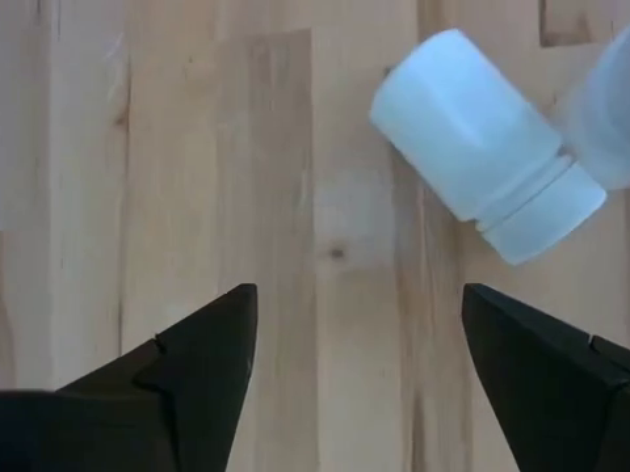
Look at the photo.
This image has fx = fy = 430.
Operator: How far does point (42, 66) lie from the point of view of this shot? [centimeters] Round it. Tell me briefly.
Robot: Somewhere near 22 cm.
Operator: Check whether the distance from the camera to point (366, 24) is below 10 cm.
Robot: no
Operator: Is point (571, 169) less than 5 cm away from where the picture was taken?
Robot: no
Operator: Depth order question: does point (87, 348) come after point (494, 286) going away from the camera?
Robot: yes
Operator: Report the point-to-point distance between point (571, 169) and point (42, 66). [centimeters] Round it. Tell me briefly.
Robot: roughly 24 cm
